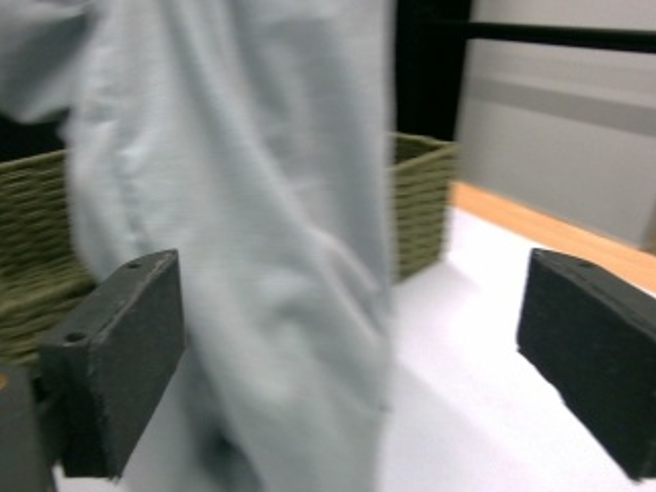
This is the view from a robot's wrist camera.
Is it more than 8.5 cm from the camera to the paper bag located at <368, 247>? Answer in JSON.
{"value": null}
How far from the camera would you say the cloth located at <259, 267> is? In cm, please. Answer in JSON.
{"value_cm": 20.0}
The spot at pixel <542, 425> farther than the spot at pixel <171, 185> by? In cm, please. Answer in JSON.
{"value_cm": 9.3}
